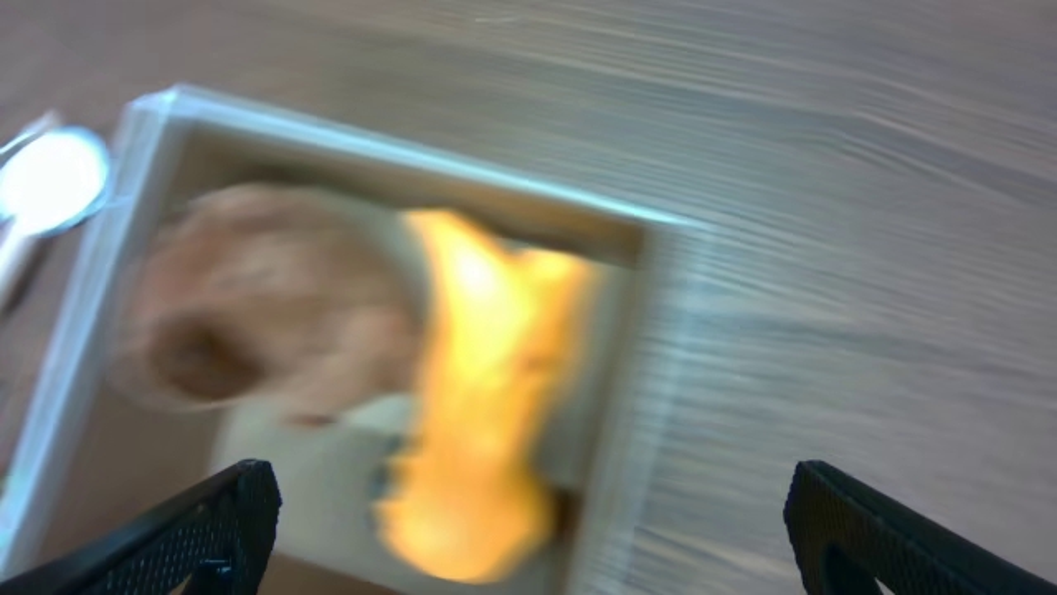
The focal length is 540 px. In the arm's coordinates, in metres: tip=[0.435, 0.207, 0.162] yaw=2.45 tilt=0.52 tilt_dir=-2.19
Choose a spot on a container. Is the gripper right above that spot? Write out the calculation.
Container: pixel (108, 455)
Spot straight below the gripper: (537, 412)
Offset right in the picture ≈ -0.166 m
Offset up in the picture ≈ -0.017 m
Picture right, in the arm's axes = (cos(yaw), sin(yaw)) = (cos(2.45), sin(2.45)) = (-0.770, 0.638)
Picture up, in the arm's axes = (-sin(yaw), cos(yaw)) = (-0.638, -0.770)
Move = offset right · picture right + offset up · picture up = -0.166 · (-0.770, 0.638) + (-0.017) · (-0.638, -0.770) = (0.139, -0.093) m
New position = tip + move = (0.435, 0.207) + (0.139, -0.093) = (0.574, 0.114) m
Length of the move = √(0.139² + (-0.093)²) = 0.167 m
Lined up (within 0.02 m)? 0.167 ≥ 0.02, so no
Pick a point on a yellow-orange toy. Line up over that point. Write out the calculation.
Yellow-orange toy: pixel (468, 506)
Spot straight below the gripper: (537, 412)
Offset right in the picture ≈ -0.026 m
Offset up in the picture ≈ -0.034 m
Picture right, in the arm's axes = (cos(yaw), sin(yaw)) = (cos(2.45), sin(2.45)) = (-0.770, 0.638)
Picture up, in the arm's axes = (-sin(yaw), cos(yaw)) = (-0.638, -0.770)
Move = offset right · picture right + offset up · picture up = -0.026 · (-0.770, 0.638) + (-0.034) · (-0.638, -0.770) = (0.042, 0.010) m
New position = tip + move = (0.435, 0.207) + (0.042, 0.010) = (0.477, 0.217) m
Length of the move = √(0.042² + 0.010²) = 0.043 m
Lined up before moving (within 0.02 m)? 0.043 ≥ 0.02, so no
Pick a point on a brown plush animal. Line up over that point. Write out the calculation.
Brown plush animal: pixel (273, 314)
Spot straight below the gripper: (537, 412)
Offset right in the picture ≈ -0.087 m
Offset up in the picture ≈ 0.037 m
Picture right, in the arm's axes = (cos(yaw), sin(yaw)) = (cos(2.45), sin(2.45)) = (-0.770, 0.638)
Picture up, in the arm's axes = (-sin(yaw), cos(yaw)) = (-0.638, -0.770)
Move = offset right · picture right + offset up · picture up = -0.087 · (-0.770, 0.638) + 0.037 · (-0.638, -0.770) = (0.043, -0.084) m
New position = tip + move = (0.435, 0.207) + (0.043, -0.084) = (0.478, 0.123) m
Length of the move = √(0.043² + (-0.084)²) = 0.094 m
Lined up before moving (within 0.02 m)? 0.094 ≥ 0.02, so no
